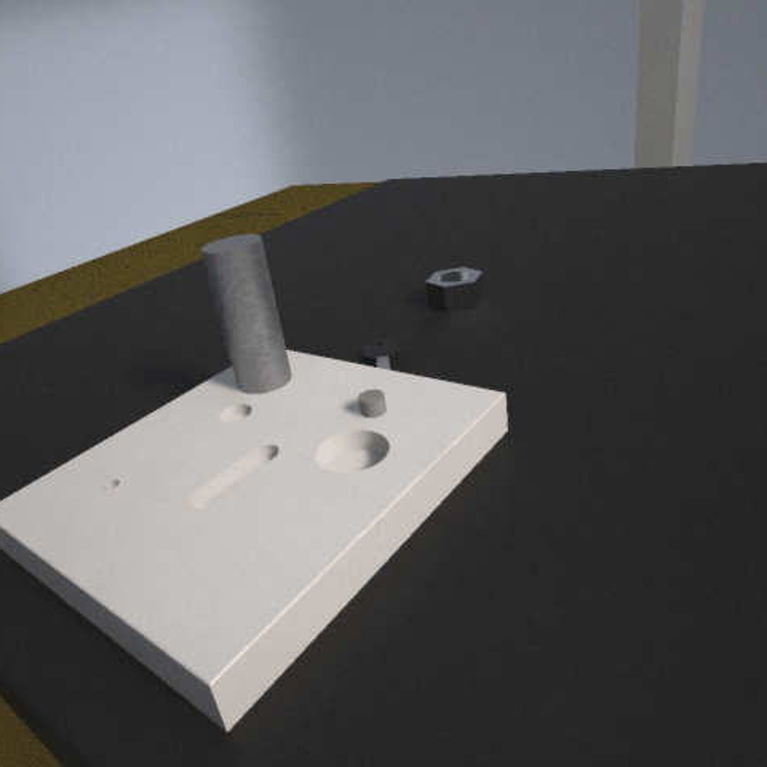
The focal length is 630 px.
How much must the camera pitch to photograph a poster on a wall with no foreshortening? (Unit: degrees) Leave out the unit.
27
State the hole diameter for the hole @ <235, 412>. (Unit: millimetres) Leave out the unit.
16
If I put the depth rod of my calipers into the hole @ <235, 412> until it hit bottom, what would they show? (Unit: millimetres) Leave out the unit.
5
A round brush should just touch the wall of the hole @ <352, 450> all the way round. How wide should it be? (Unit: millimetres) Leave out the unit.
29
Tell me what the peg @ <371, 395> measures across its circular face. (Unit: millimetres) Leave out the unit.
11
